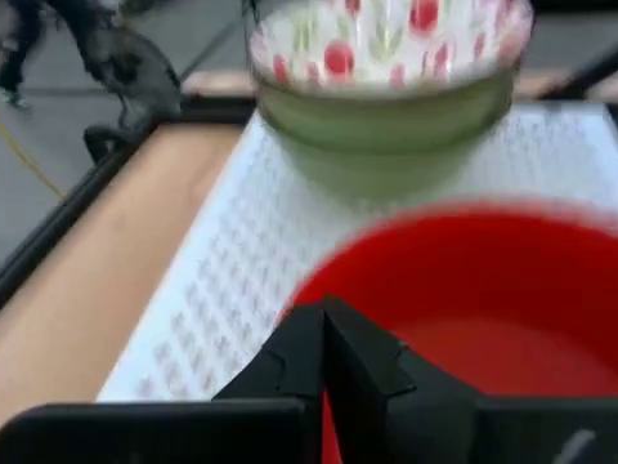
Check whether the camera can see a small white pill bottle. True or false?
false

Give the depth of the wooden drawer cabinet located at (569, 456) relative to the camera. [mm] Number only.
not in frame

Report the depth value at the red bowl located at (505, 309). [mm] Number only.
150

